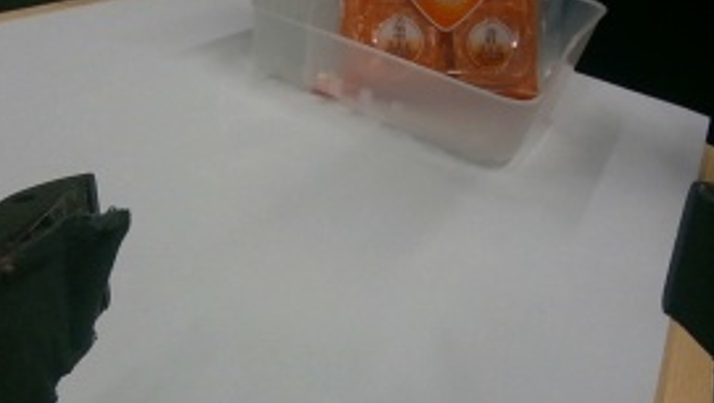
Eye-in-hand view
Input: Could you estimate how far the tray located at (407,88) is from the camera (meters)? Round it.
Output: 0.38 meters.
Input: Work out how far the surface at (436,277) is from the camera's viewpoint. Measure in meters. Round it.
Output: 0.29 meters.
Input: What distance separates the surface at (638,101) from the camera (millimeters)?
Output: 530 millimeters.
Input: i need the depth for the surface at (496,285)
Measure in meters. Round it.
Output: 0.29 meters.
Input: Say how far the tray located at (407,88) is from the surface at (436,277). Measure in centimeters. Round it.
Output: 14 centimeters.
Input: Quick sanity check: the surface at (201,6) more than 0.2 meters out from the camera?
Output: Yes.
